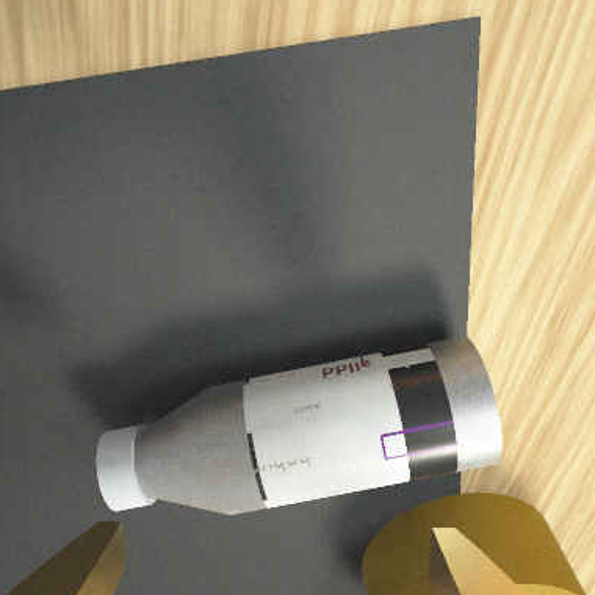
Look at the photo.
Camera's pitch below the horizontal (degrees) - 59°
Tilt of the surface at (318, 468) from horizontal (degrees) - 12°
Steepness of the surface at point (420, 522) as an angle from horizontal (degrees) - 90°
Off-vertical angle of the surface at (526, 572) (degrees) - 0°
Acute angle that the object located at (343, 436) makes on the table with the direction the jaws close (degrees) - 11°
